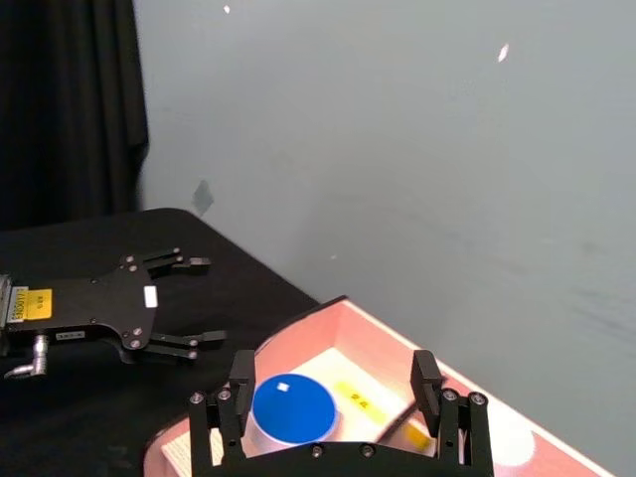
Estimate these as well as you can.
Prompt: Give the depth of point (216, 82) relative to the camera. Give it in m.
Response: Roughly 0.656 metres from the viewpoint.

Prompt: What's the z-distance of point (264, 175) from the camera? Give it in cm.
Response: 62.1 centimetres, roughly.

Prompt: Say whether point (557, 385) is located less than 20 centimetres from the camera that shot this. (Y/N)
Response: N.

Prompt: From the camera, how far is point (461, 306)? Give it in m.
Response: Its depth is about 0.437 metres.

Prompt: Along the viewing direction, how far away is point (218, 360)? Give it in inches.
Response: It's roughly 17.7 inches from the lens.

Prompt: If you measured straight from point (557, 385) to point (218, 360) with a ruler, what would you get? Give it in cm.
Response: It's about 35.8 centimetres.

